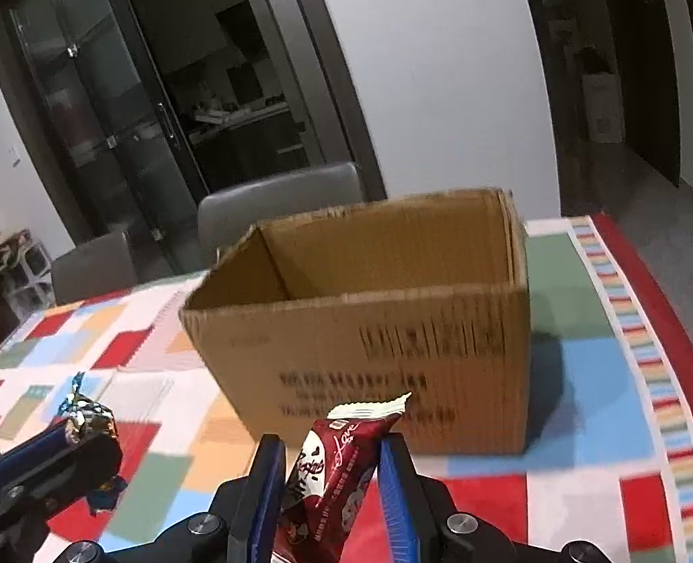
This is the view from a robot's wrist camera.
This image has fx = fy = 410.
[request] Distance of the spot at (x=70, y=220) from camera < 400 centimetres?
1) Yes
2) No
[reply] 1
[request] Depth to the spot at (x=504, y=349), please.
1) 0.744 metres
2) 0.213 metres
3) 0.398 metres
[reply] 2
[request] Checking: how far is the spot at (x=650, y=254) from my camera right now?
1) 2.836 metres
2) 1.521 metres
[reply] 2
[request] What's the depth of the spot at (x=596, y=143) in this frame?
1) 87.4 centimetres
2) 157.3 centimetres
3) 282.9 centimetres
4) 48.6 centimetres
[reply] 3
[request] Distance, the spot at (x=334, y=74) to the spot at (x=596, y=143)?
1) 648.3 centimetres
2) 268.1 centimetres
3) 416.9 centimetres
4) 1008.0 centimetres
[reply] 2
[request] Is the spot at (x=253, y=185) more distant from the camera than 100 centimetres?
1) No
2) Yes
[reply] 1
